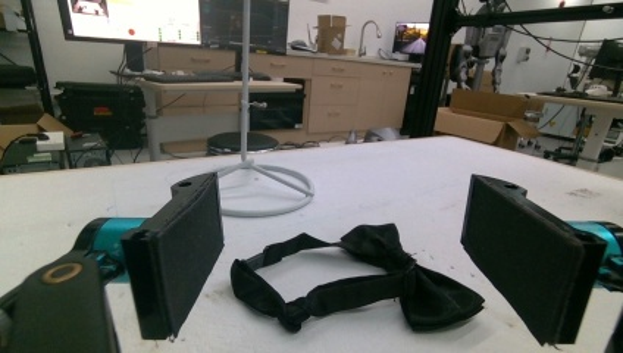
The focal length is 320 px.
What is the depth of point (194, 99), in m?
2.388
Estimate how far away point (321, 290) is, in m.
0.180
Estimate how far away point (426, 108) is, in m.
1.546
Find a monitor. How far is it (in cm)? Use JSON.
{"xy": [606, 71], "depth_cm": 247.9}
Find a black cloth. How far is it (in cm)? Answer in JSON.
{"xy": [440, 303], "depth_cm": 18.2}
